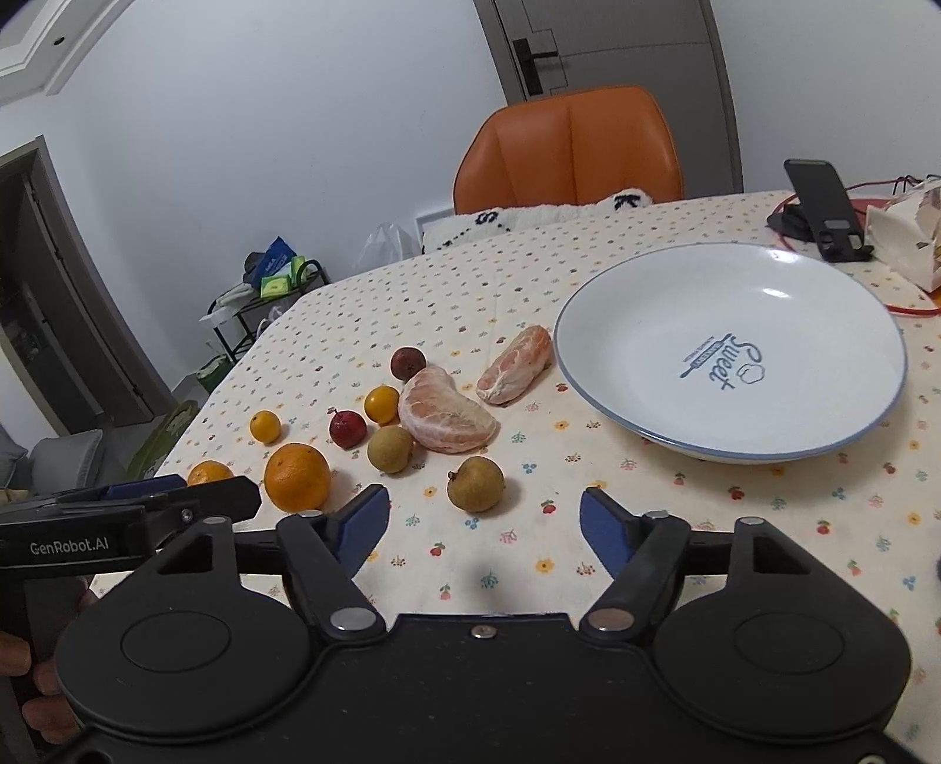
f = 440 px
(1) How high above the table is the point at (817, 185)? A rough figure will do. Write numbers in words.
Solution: fifty-four millimetres
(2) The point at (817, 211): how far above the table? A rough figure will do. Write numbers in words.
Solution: thirty-five millimetres
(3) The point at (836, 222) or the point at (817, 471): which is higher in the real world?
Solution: the point at (836, 222)
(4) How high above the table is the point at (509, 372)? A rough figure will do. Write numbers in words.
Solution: eighteen millimetres
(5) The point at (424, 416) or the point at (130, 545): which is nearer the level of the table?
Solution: the point at (424, 416)
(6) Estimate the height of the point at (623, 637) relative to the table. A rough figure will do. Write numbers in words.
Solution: one hundred nine millimetres
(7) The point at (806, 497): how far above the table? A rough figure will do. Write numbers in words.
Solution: zero millimetres
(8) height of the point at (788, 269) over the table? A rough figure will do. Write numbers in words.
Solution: thirty-one millimetres
